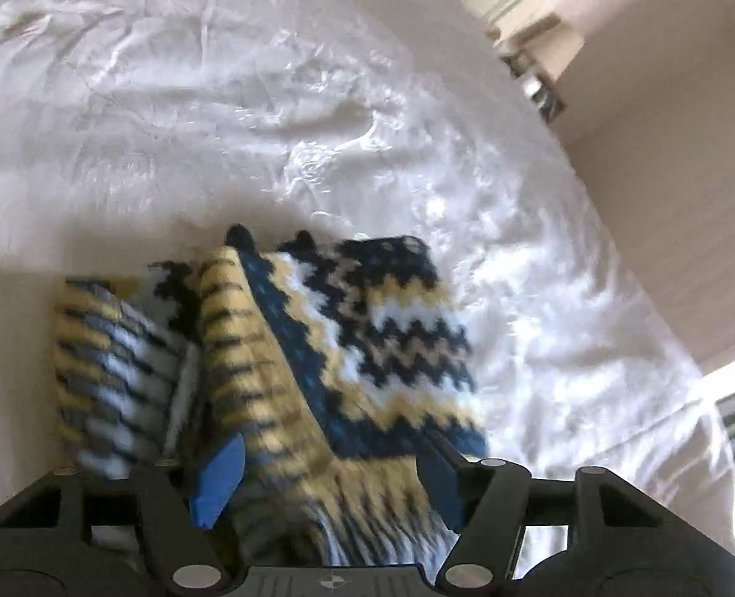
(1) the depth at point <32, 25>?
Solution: 214 mm.
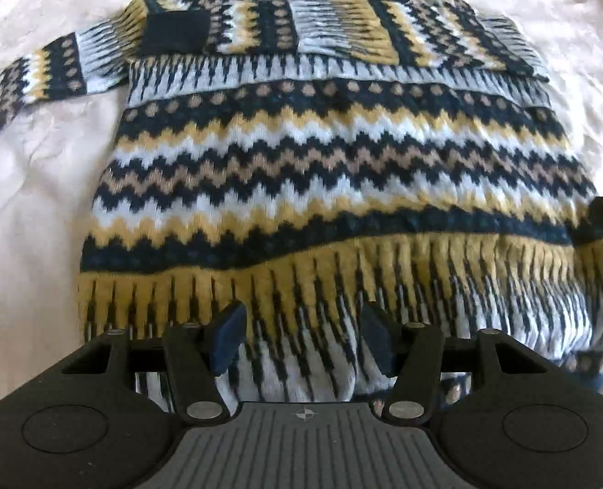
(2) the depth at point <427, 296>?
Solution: 178 mm.
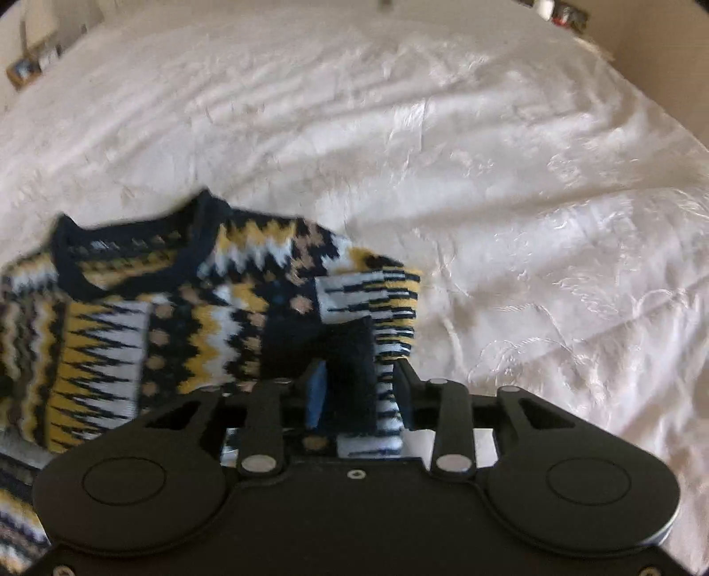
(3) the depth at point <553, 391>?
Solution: 181 mm.
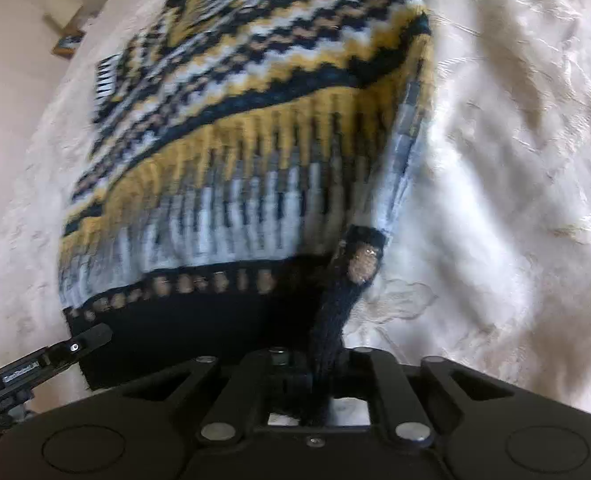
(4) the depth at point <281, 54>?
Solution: 182 mm.
